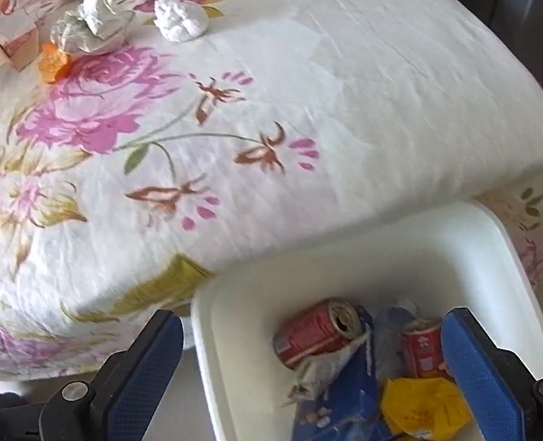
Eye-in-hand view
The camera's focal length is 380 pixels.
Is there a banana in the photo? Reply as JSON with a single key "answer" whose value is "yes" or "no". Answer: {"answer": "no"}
For my depth test, please say which of the red can @ (317, 333) and the surface at (406, 87) is the farther object. Answer: the red can @ (317, 333)
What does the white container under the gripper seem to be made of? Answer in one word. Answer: Plastic
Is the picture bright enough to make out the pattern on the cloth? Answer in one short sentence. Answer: Yes, the light is good enough to see the floral pattern clearly.
How far back from the lens is the white bin @ (512, 266)? Answer: about 21.5 centimetres
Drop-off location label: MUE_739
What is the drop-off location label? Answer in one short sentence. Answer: The drop-off location label is MUE_739.
